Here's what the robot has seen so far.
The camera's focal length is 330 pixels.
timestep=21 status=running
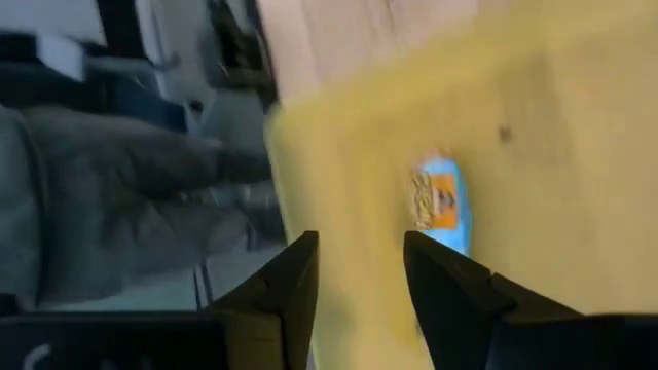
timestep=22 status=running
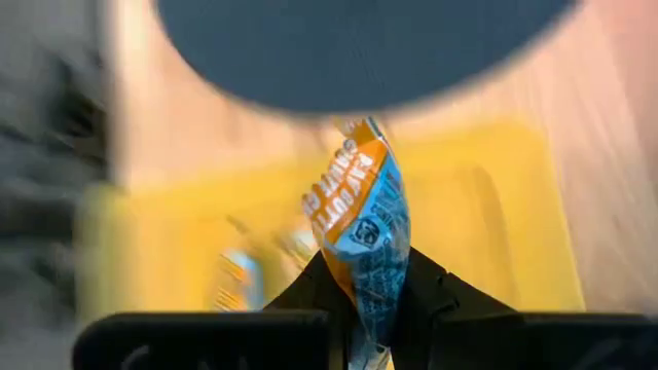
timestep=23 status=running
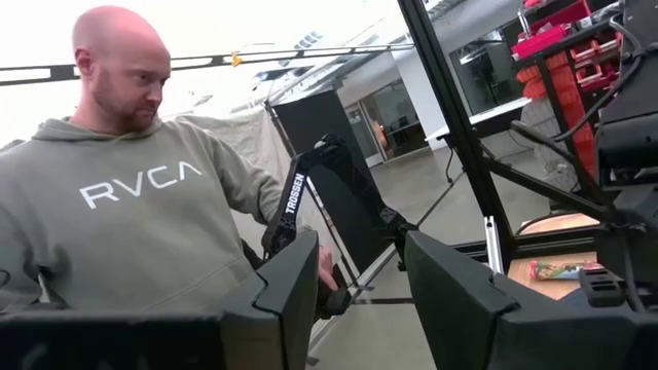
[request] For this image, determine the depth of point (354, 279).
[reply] 115.3 inches
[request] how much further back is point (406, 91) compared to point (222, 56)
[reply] 90.1 inches
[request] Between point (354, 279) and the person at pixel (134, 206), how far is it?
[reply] 100.5 inches
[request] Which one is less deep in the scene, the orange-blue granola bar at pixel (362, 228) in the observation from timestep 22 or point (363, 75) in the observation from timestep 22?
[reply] the orange-blue granola bar at pixel (362, 228) in the observation from timestep 22
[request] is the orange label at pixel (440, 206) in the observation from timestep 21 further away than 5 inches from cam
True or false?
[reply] true
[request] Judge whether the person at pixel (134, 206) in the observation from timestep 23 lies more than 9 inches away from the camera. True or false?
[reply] true
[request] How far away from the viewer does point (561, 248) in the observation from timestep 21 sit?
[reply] 6.5 inches
